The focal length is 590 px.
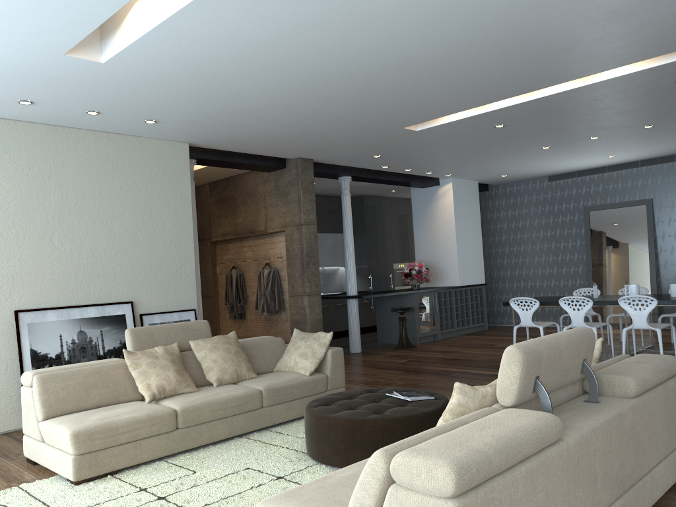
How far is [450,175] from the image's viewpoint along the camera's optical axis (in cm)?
1077

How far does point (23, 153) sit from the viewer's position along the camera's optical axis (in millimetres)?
5767

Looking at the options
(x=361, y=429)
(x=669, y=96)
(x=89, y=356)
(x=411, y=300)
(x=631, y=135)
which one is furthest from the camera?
(x=411, y=300)

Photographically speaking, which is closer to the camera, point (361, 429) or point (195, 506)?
point (195, 506)

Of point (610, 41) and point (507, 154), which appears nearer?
point (610, 41)

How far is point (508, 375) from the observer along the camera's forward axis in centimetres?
244

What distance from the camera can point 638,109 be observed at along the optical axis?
6.86m

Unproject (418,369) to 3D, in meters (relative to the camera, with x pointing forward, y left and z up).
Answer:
(7.59, -1.05, -1.50)

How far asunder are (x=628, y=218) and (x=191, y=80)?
340 inches

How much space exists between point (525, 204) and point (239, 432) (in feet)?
29.5

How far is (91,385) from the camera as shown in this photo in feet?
14.7

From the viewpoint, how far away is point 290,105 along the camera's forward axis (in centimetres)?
584

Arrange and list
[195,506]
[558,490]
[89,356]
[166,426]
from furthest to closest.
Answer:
[89,356] > [166,426] > [195,506] > [558,490]

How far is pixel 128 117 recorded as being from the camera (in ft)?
19.4

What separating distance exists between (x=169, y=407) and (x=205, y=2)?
2833 millimetres

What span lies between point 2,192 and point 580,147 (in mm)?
7745

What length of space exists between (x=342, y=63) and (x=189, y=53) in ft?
3.97

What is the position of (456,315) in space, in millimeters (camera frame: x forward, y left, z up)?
(11165, -2260, -1190)

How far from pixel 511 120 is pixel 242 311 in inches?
200

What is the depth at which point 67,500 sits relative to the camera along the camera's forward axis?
3.56 m

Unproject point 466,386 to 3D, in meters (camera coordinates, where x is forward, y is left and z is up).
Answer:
(2.49, -0.55, -0.57)

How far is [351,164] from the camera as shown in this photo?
9.12 meters

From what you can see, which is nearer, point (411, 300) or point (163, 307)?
point (163, 307)
